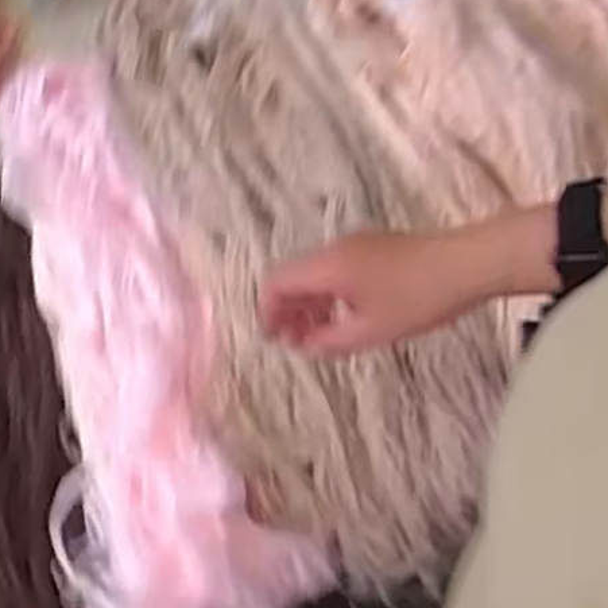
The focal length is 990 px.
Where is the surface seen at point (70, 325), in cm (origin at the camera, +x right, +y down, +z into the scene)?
(-18.2, 1.7, 77.2)

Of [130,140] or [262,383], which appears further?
[130,140]

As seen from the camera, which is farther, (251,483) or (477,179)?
(477,179)

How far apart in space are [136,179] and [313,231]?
15.5 centimetres

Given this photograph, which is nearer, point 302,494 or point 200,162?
point 302,494

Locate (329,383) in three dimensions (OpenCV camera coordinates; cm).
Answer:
(1.8, 5.5, 68.9)

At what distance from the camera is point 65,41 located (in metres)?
0.985

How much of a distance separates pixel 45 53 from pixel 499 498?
0.752 metres

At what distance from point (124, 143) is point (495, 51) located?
0.313 m

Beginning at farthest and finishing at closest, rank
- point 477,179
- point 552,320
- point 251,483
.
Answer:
point 477,179 → point 251,483 → point 552,320

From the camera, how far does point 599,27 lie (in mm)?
879

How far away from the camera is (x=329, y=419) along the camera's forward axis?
68.8cm

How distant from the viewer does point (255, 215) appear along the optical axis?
30.80 inches

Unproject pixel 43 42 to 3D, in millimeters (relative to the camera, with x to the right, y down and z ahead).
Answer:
(-261, -263, 983)

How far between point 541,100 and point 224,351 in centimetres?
31.7

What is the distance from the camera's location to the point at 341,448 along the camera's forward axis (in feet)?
2.266

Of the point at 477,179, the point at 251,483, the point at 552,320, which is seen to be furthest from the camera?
the point at 477,179

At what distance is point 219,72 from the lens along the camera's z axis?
0.846m

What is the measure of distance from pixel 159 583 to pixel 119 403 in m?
0.129

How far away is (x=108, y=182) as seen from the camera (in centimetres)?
81.7

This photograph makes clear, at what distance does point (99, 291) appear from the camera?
0.777 m

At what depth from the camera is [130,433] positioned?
69.5 cm

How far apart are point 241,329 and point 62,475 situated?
0.171 meters
